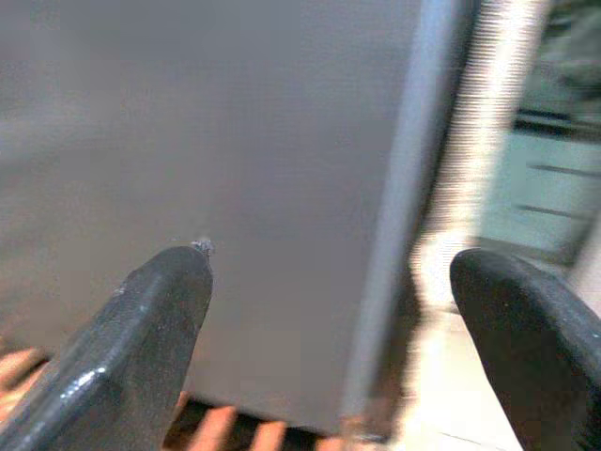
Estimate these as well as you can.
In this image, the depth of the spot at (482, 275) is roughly 8.8 cm.
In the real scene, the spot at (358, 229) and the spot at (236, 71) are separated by 10.3 cm, point to point.
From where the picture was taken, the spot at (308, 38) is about 17.4 cm away.
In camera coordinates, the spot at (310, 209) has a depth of 21.3 cm.
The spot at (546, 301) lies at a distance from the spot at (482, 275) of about 1.9 cm.
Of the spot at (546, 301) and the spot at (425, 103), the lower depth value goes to the spot at (546, 301).
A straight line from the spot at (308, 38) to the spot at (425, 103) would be 6.2 cm long.
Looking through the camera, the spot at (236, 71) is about 18.6 cm away.
